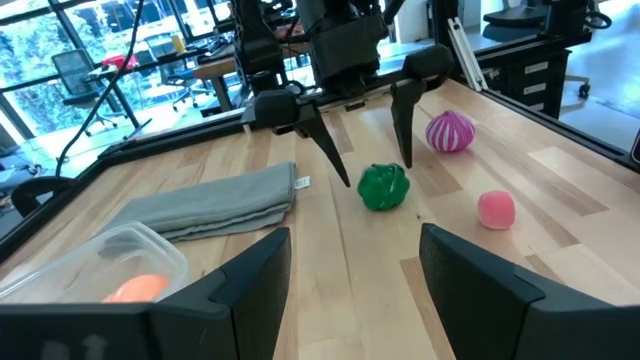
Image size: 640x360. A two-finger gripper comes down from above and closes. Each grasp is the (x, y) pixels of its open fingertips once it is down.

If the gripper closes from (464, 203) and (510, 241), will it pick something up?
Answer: Yes

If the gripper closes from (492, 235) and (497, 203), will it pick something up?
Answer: Yes

